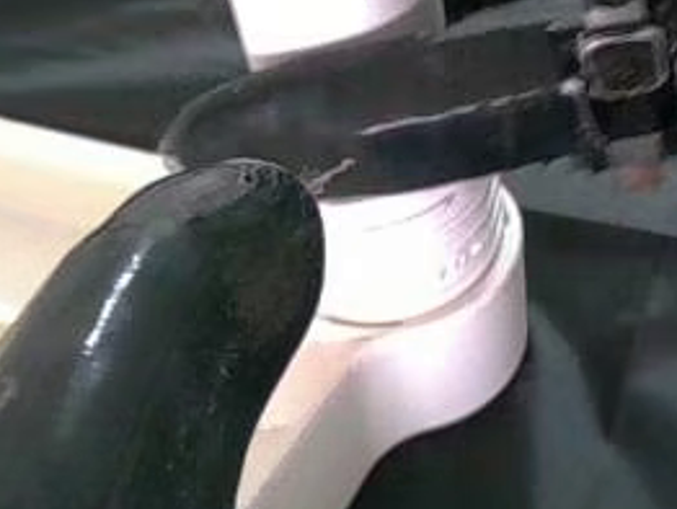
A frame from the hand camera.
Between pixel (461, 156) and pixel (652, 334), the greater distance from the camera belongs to pixel (652, 334).
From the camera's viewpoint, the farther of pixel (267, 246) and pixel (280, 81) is pixel (280, 81).
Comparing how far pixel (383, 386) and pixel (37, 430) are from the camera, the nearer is pixel (37, 430).
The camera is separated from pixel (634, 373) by 9.2 in.
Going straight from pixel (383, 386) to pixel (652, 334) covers 2.7 in.
